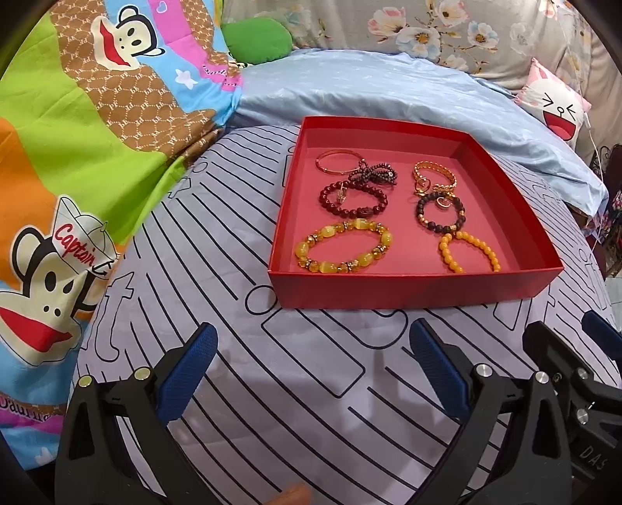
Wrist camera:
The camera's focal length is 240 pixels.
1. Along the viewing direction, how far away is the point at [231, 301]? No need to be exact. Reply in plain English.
The estimated depth of the point at [231, 301] from the camera is 177 mm.
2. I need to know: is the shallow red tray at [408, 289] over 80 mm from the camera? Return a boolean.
true
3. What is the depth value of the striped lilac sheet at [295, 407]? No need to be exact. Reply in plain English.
Measured from the camera, the striped lilac sheet at [295, 407] is 130 mm away.
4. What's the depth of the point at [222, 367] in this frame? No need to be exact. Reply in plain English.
In this image, the depth of the point at [222, 367] is roughly 146 mm.
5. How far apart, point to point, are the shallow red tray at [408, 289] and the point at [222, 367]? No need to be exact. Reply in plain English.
The straight-line distance between the shallow red tray at [408, 289] and the point at [222, 367] is 136 mm.
